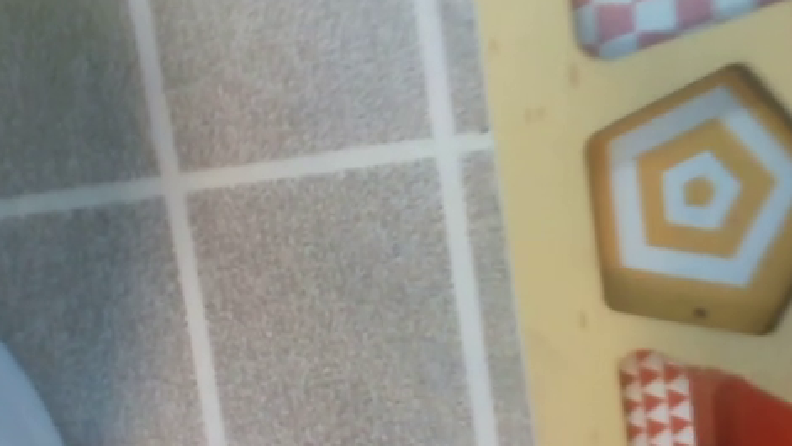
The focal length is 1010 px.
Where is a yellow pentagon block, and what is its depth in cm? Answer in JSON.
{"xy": [717, 202], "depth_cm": 14.7}
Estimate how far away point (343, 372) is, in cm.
15.0
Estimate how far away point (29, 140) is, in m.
0.15
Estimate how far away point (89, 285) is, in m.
0.15
